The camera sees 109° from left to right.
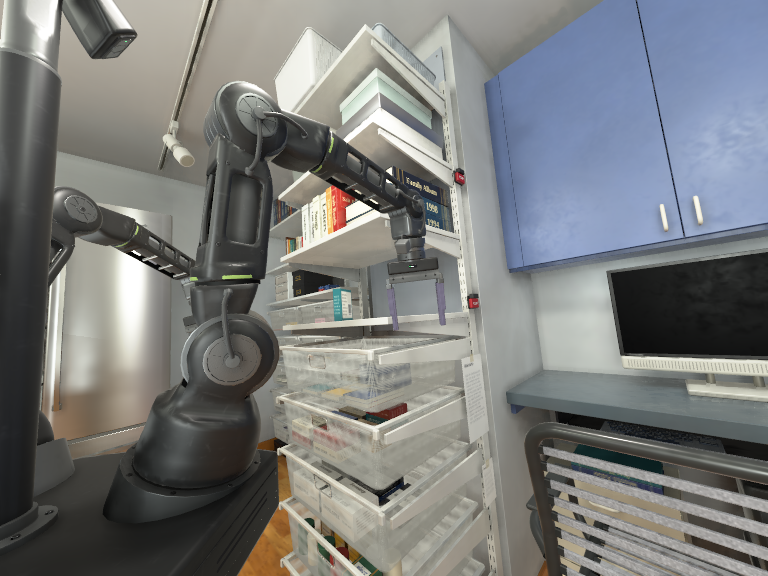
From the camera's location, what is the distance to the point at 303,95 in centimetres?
105.1

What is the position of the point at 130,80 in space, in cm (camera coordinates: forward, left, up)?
(138.2, 126.5, 103.5)

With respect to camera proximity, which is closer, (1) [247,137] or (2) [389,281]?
(1) [247,137]

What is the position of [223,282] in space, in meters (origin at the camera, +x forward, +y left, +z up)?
(0.344, 0.199, 0.007)

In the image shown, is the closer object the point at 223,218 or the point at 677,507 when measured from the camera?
the point at 223,218

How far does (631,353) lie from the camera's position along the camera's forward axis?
1.05m

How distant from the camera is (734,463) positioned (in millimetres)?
355

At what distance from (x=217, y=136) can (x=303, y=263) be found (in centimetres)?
90.2

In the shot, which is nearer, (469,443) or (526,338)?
(469,443)

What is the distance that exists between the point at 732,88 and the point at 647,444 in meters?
1.10

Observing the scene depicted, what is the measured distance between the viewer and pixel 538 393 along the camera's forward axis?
1.03 metres

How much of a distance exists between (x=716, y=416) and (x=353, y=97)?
1.42 metres

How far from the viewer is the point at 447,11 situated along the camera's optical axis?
1176mm

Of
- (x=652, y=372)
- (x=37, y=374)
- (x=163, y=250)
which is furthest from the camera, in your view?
(x=652, y=372)

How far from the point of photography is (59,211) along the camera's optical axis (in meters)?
0.51

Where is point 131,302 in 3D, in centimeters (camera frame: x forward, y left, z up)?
(138.8, 126.5, -7.3)

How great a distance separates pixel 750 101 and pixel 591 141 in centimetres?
36.7

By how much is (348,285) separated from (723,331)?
2.24 m

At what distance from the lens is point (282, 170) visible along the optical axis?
227.4cm

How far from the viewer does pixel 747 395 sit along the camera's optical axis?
809 millimetres

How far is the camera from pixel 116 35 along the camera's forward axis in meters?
0.40

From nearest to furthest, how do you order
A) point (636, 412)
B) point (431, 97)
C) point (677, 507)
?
point (677, 507)
point (636, 412)
point (431, 97)

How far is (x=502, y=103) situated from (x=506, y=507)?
5.483 ft
